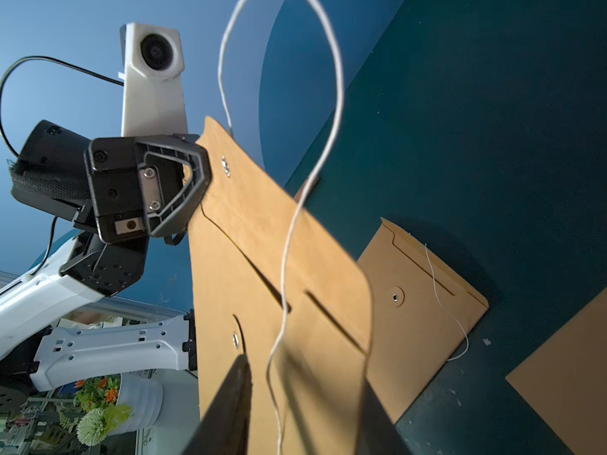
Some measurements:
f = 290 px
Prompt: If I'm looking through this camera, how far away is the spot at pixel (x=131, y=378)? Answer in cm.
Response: It's 75.3 centimeters away.

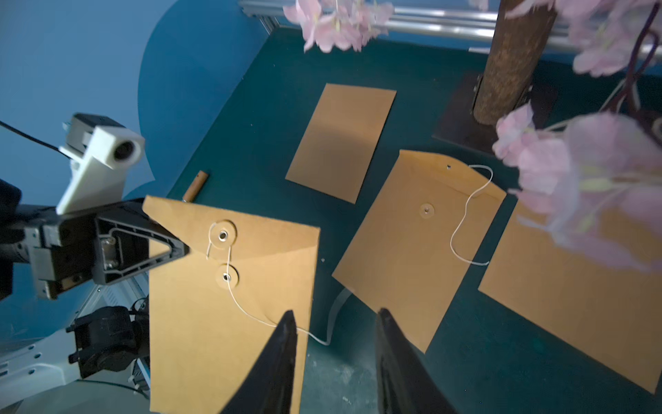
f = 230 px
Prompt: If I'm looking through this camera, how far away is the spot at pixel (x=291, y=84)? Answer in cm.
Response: It's 61.4 centimeters away.

